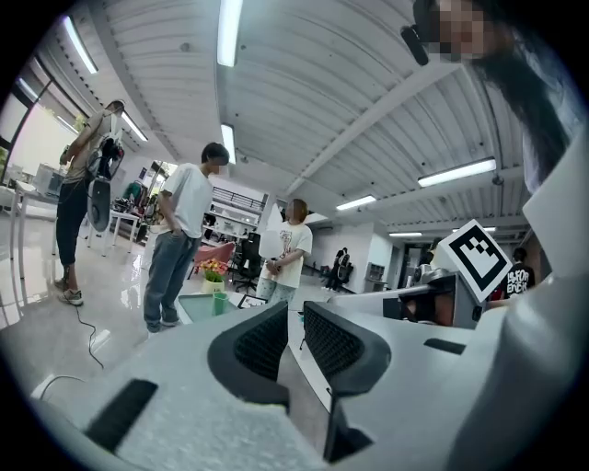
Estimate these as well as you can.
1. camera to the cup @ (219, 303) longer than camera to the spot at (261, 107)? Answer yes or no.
no
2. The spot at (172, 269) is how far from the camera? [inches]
Approximately 31.9in.
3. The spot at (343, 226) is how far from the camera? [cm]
550.5cm.
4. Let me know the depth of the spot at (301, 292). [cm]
Approximately 358.0cm.
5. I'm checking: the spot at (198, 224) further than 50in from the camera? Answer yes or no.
no
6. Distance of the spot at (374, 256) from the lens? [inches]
179.2in from the camera.
